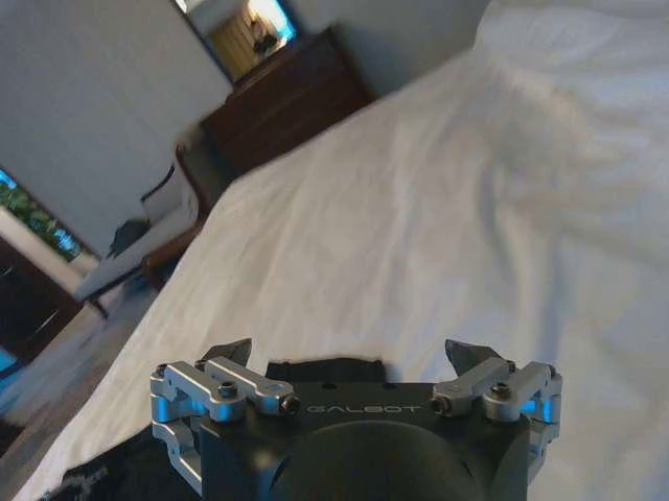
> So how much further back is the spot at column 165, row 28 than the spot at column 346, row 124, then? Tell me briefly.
Just about 1.69 m.
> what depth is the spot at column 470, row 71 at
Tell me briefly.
I'd say 1.10 m.
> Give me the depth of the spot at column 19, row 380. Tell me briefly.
That's 3.90 m.
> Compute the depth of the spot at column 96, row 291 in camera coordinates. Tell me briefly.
That's 3.57 m.
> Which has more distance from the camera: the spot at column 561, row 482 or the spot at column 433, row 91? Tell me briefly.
The farther one is the spot at column 433, row 91.
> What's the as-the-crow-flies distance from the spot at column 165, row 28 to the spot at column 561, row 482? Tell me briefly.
It comes to 3.64 m.
